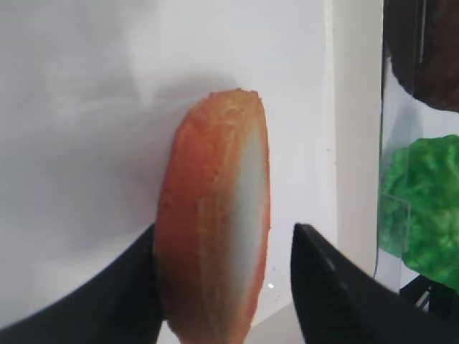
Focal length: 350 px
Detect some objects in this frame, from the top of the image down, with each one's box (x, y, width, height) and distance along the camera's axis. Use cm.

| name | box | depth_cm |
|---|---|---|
| dark brown round object | [384, 0, 75, 111] | 17.4 |
| clear plastic container | [376, 0, 83, 292] | 24.2 |
| green lettuce | [378, 135, 81, 157] | 23.9 |

